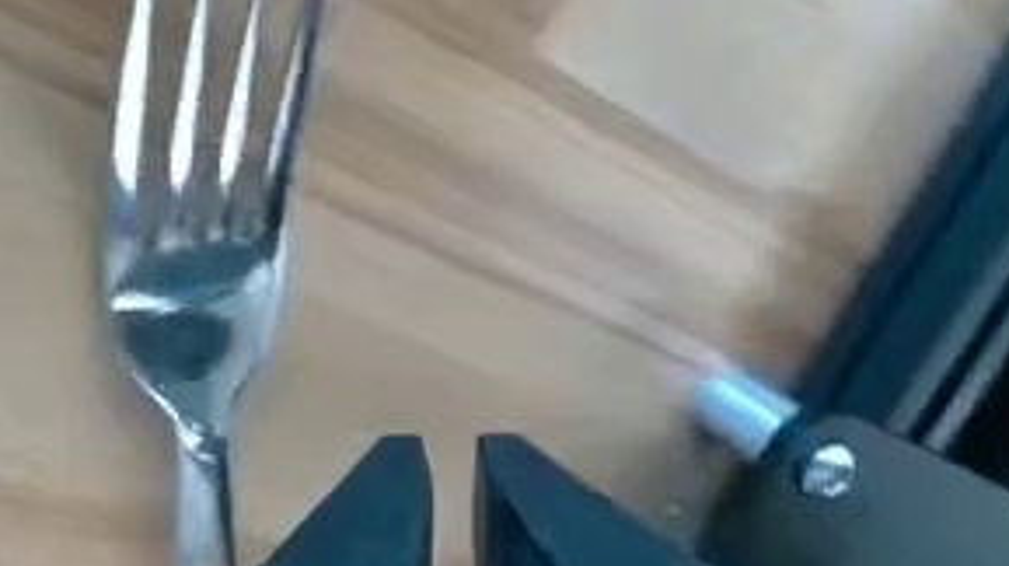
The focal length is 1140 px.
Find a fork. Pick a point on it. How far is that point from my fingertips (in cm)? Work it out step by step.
Where the fingertips would meet: at (453, 482), depth ≈ 10.9 cm
Fork: at (197, 232), depth ≈ 14.7 cm
Forward = object depth - fingertip depth = 14.7 - 10.9 = 3.8 cm
Right of the fingertips ≈ -2.9 cm
Down from the fingertips ≈ -2.6 cm
Straight-line distance = sqrt(forward^2 + right^2 + down^2) = sqrt(3.8^2 + (-2.9)^2 + (-2.6)^2) = 5.4 cm
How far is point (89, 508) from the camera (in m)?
0.16
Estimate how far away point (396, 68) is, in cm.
15.2
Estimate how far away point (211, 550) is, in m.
0.16
